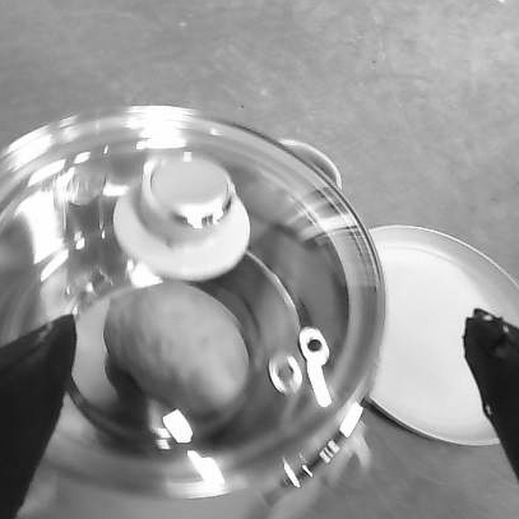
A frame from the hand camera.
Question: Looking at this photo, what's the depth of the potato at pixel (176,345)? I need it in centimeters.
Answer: 32.7 cm.

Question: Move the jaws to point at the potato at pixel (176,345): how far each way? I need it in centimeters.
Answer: 5.5 cm left; 11.2 cm down.

